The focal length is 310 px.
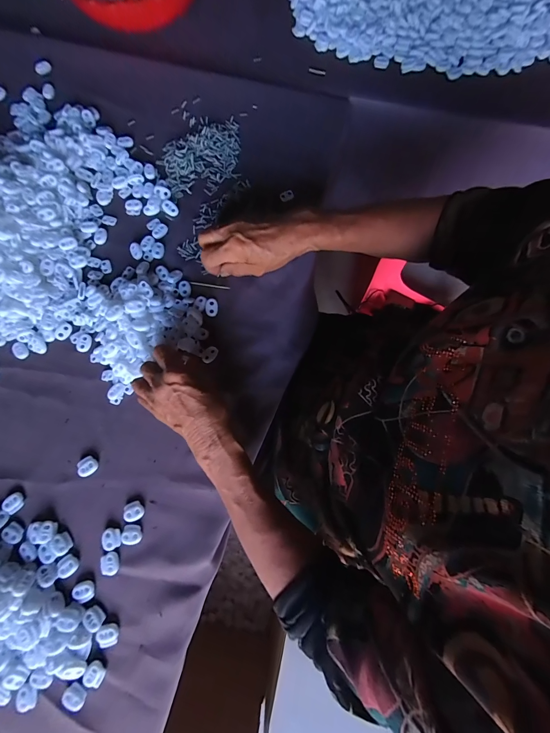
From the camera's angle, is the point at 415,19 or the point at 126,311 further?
the point at 415,19

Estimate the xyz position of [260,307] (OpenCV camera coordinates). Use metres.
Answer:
(-0.018, -0.074, 0.390)

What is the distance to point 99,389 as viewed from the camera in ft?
1.24

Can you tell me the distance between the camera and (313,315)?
47.2 centimetres

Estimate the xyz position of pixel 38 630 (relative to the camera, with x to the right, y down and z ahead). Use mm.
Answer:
(-238, 266, 314)

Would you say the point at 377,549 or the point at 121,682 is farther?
the point at 121,682

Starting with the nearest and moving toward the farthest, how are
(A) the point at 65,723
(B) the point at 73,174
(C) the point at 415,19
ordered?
1. (A) the point at 65,723
2. (B) the point at 73,174
3. (C) the point at 415,19

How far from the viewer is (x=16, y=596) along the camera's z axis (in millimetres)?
318

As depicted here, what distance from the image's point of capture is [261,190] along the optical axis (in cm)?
43.5

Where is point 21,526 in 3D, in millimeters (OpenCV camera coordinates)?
(-282, 178, 346)

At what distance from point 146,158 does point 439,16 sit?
0.48 m

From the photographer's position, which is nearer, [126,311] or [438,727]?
[438,727]

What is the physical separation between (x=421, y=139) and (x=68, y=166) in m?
0.53

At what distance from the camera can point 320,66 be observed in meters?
0.49

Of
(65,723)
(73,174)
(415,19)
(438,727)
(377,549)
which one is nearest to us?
(438,727)

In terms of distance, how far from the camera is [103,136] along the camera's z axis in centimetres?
44.6

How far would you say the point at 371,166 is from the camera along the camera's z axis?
55.0cm

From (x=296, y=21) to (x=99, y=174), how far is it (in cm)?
41.1

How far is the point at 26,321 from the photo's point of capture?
1.265ft

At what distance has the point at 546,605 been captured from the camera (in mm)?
143

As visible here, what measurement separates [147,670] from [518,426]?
0.41 meters

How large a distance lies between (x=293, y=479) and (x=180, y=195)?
0.41 m

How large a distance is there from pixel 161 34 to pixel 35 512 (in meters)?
0.67
